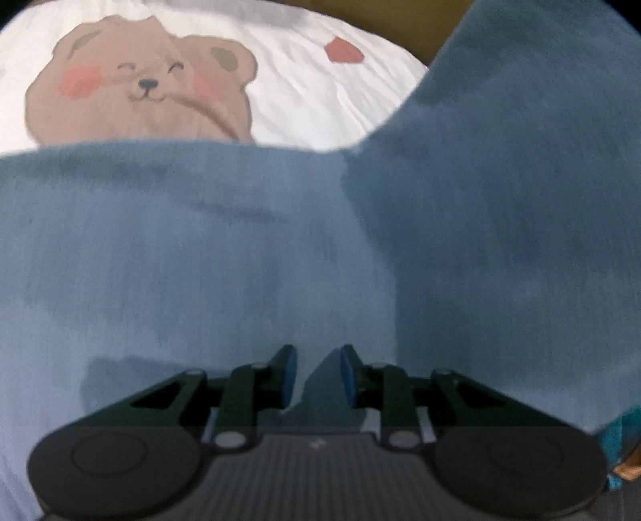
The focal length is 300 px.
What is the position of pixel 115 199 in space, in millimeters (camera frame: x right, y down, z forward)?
(-111, -43, 128)

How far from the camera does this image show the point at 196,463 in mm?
45

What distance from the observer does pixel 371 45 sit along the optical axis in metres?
0.340

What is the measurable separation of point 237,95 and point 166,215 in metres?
0.130

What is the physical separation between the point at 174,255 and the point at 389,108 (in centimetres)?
30.5

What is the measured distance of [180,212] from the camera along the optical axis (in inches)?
5.63

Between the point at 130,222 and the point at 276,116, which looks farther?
the point at 276,116

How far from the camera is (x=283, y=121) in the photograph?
0.713 ft

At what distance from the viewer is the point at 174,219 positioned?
141mm

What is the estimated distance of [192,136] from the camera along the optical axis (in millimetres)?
167

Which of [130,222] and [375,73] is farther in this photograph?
[375,73]

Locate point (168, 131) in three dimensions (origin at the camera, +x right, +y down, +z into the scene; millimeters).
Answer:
(-99, -96, 157)

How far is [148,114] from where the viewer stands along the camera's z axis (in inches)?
5.99

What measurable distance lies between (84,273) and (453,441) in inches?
6.74

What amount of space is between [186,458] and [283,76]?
11.77 inches

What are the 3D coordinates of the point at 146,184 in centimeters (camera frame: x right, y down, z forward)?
(-9.7, -5.2, 13.7)

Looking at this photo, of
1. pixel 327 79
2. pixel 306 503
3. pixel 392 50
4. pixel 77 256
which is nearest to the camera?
pixel 306 503

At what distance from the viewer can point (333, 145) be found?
0.240m

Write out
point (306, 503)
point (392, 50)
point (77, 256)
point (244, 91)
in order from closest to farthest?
point (306, 503)
point (77, 256)
point (244, 91)
point (392, 50)

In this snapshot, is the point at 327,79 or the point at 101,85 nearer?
the point at 101,85

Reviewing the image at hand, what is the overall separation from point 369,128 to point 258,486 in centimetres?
31.3

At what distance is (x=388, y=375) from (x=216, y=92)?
228mm

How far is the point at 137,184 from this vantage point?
0.135 metres
